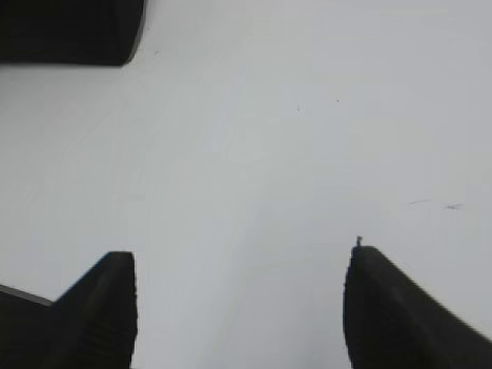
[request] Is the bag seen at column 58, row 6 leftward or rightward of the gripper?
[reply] left
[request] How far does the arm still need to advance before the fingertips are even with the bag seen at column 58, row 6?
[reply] 32.7 centimeters
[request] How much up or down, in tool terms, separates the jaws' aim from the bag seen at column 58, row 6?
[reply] 3.1 centimeters up
